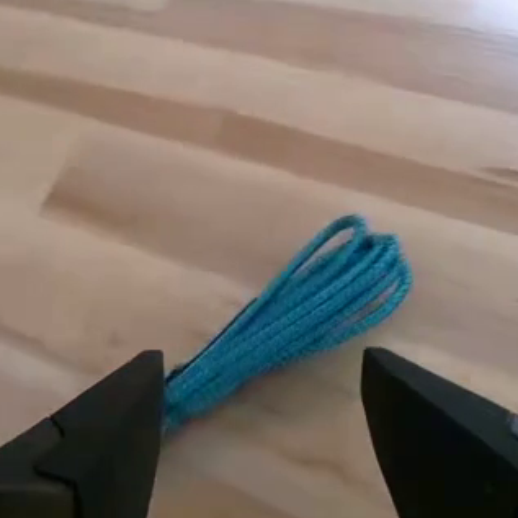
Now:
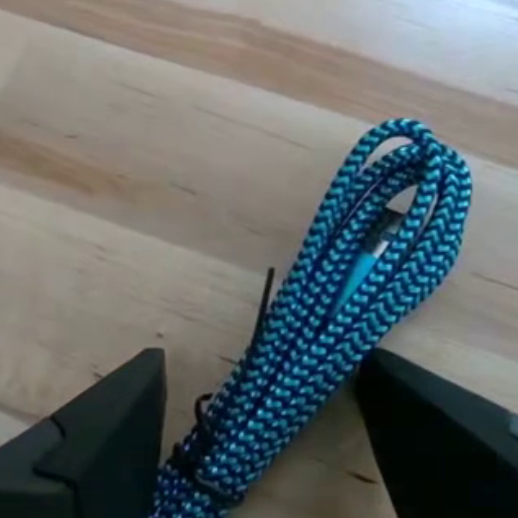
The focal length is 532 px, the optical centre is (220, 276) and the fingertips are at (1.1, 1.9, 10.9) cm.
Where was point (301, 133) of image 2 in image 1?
[262, 184]
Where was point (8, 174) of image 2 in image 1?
[69, 218]
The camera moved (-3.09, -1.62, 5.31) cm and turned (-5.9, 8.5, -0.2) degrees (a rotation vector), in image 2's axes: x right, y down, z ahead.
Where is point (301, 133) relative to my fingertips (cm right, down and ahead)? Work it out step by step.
In image 1: (262, 184)
Lens distortion: small
With the camera's turn undone = (262, 184) rotated by (5.9, -8.5, 0.2) degrees = (183, 126)
Shift in x = 183 - 301 = -118 px
Pixels from centre = 183 - 220 = -37 px
Depth = (focal length · move right - pixels from centre · move ahead) / shift = (532 · (-3.09) - (-37) · 5.31) / (-118) = (-1643.88 - (-196.47)) / (-118) = -1447.41 / (-118) = 12.3 cm
Right of the camera = (x - centre x) · depth / focal length = (301 - 220) · 12.3 / 532 = 1.9 cm
Down from the camera = (y - centre y) · depth / focal length = (133 - 276) · 12.3 / 532 = -3.3 cm
Offset = (right, down, depth) - fingertips = (1.9, -3.3, 12.3) - (1.1, 1.9, 10.9) = (0.8, -5.2, 1.4) cm
Would the fingertips close on that exact spot? no
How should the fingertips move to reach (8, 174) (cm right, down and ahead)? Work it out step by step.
In image 1: (69, 218)
Lens distortion: small
With the camera's turn undone = (69, 218) rotated by (5.9, -8.5, 0.2) degrees = (-24, 156)
Shift in x = -24 - 8 = -32 px
Pixels from centre = -24 - 220 = -244 px
Depth = (focal length · move right - pixels from centre · move ahead) / shift = (532 · (-3.09) - (-244) · 5.31) / (-32) = (-1643.88 - (-1295.64)) / (-32) = -348.24 / (-32) = 10.9 cm
Right of the camera = (x - centre x) · depth / focal length = (8 - 220) · 10.9 / 532 = -4.3 cm
Down from the camera = (y - centre y) · depth / focal length = (174 - 276) · 10.9 / 532 = -2.1 cm
Offset = (right, down, depth) - fingertips = (-4.3, -2.1, 10.9) - (1.1, 1.9, 10.9) = (-5.4, -4.0, 0.0) cm
Would the fingertips close on that exact spot? no
